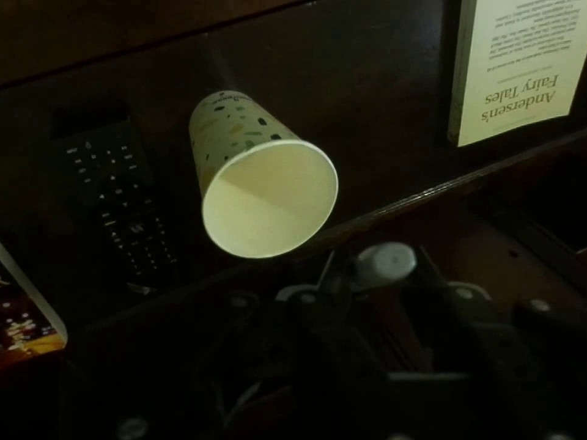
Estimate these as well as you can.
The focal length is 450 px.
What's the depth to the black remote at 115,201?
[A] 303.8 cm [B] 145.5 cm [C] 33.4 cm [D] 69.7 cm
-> C
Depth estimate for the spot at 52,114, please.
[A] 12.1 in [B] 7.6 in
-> A
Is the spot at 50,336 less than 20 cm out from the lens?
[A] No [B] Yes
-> A
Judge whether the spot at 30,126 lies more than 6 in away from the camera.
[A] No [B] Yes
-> B
